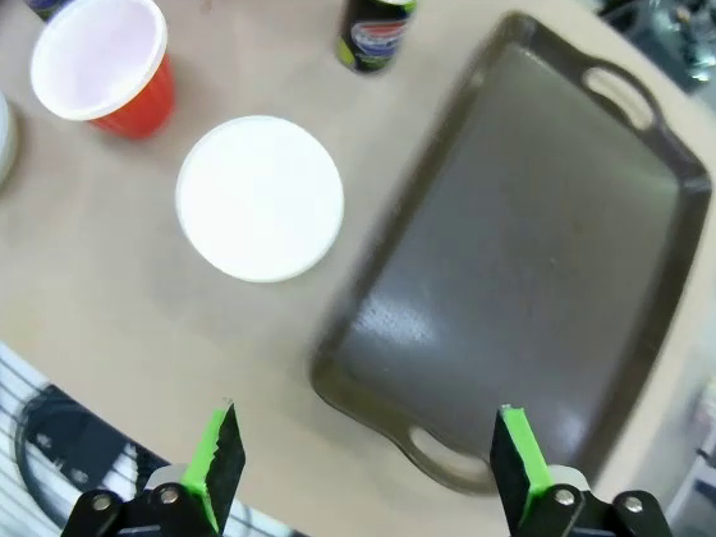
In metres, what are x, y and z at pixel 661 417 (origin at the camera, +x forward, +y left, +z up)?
(0.391, -0.315, -0.151)

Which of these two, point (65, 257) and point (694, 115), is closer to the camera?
point (65, 257)

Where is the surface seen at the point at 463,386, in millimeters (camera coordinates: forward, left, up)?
(369, -87, -97)

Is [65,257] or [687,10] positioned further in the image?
[687,10]

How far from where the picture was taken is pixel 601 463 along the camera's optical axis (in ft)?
1.18

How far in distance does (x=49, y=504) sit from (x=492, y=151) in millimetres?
660

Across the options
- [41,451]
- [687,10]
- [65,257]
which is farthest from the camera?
[687,10]

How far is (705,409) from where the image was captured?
1.16 metres

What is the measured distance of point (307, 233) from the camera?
0.32 m

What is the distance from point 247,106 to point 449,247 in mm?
203

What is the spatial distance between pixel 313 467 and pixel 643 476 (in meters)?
1.30

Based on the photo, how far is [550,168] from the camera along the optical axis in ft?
1.26

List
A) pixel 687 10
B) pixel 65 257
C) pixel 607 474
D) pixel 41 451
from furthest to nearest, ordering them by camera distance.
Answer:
pixel 687 10 > pixel 41 451 > pixel 607 474 > pixel 65 257

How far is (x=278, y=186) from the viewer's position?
324mm

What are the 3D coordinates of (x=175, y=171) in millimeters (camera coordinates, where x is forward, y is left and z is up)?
(355, 148, 80)

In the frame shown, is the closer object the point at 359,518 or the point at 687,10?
the point at 359,518

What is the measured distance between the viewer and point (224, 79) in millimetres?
360

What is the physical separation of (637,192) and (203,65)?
0.42m

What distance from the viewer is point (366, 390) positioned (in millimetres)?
362

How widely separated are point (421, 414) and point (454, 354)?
5.6 centimetres

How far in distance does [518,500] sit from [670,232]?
1.381 ft

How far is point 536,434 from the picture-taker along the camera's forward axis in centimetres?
37.4

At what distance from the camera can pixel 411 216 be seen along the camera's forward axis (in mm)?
370
